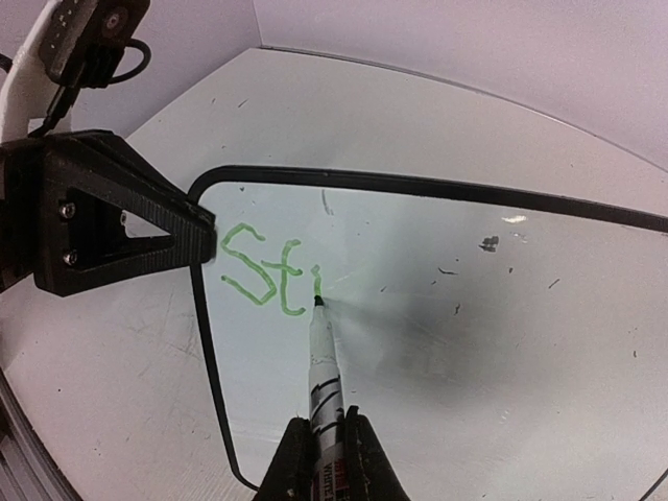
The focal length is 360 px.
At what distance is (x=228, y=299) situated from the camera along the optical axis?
146 mm

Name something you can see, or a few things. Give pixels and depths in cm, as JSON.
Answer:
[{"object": "white marker", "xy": [323, 364], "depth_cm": 11.0}, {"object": "board", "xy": [490, 313], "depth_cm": 12.7}, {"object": "green writing", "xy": [260, 273], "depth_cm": 13.9}]

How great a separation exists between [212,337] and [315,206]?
3.15 inches

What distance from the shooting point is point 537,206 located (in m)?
0.107

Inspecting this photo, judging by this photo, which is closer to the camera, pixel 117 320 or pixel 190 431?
pixel 190 431

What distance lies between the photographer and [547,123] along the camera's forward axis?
438 millimetres

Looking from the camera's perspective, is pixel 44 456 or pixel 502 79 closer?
pixel 44 456

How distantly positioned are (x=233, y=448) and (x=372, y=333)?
12.3 cm

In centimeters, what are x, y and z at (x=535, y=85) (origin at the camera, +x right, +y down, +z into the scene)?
(33.0, -26.3, 45.9)

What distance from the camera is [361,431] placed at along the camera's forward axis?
0.081 meters

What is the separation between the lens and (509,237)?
0.114 meters

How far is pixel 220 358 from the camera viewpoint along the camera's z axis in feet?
0.526

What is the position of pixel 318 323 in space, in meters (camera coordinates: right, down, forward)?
(-0.003, 0.026, 0.132)

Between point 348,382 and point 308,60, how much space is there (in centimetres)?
61.1

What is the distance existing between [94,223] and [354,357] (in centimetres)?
12.8

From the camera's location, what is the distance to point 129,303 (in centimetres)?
33.6

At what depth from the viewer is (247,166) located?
127 mm

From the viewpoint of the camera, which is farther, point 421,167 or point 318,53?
point 318,53
